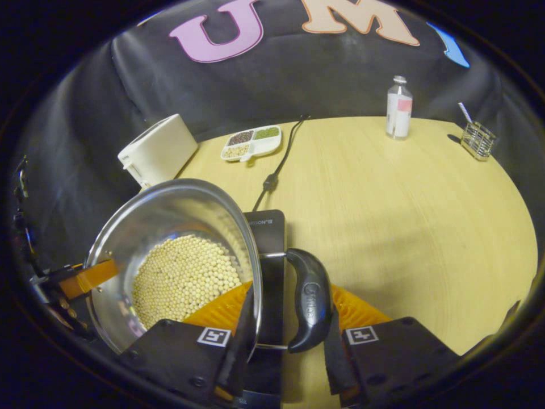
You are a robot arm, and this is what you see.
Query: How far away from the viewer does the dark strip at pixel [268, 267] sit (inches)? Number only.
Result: 7.1
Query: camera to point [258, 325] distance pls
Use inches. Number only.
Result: 3.4
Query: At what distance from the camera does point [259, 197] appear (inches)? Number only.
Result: 12.2
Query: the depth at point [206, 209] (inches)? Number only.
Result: 7.8
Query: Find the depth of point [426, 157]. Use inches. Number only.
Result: 11.5
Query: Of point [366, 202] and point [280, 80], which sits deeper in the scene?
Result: point [280, 80]
